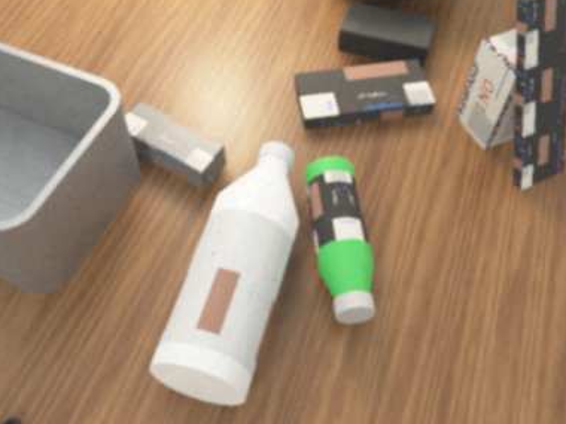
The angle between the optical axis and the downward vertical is 33 deg.
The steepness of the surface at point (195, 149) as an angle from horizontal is 0 deg.
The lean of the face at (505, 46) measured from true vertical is 90 deg.
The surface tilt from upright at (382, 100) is 89 deg.
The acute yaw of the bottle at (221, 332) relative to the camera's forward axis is 14 deg.
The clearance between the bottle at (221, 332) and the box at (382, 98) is 6.1 cm.
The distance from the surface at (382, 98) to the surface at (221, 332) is 30.0 cm.
